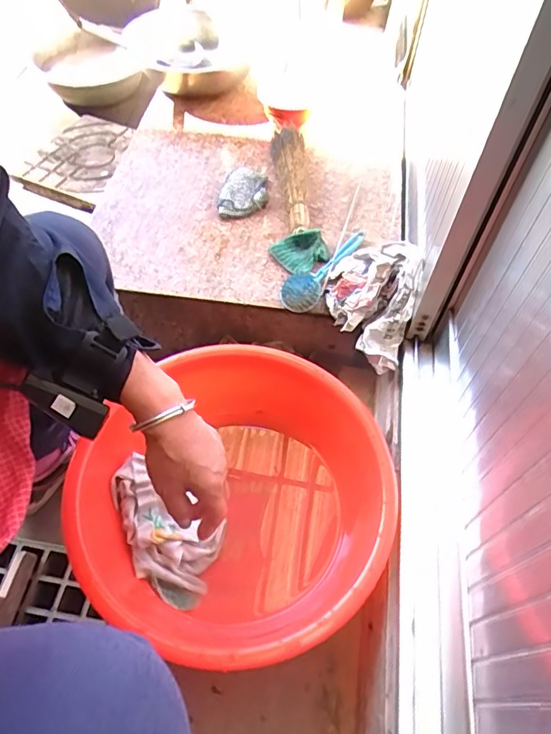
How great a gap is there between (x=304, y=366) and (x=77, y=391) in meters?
0.312

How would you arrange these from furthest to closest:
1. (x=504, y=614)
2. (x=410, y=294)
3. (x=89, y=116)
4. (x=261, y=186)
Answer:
(x=89, y=116) > (x=261, y=186) > (x=410, y=294) > (x=504, y=614)

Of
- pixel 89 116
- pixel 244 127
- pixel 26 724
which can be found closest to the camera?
pixel 26 724

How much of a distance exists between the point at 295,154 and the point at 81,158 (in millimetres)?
643

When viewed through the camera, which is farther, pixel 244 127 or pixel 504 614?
pixel 244 127

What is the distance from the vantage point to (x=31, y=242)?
0.392m

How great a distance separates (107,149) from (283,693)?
4.046 feet

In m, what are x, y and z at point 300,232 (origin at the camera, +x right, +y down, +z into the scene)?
(0.039, -0.209, 0.776)

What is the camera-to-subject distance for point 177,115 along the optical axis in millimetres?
1022

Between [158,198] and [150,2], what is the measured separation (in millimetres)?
1142

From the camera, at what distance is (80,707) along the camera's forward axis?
199mm

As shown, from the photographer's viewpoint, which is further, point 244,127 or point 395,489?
point 244,127

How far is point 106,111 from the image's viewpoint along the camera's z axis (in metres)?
1.421

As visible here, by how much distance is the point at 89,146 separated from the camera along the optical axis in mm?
1260

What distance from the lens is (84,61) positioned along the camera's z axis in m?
1.618

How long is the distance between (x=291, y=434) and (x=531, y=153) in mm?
432

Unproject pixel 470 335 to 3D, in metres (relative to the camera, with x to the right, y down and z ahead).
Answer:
(0.218, -0.035, 0.560)

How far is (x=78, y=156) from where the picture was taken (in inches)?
48.10

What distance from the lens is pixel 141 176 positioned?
0.898 metres

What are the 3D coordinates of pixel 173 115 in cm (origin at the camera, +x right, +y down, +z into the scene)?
(-20.9, -51.8, 103.1)

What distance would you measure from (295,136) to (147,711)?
2.832 feet

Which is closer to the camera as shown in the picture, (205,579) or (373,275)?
(205,579)

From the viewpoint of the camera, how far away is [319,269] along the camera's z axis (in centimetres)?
74.9
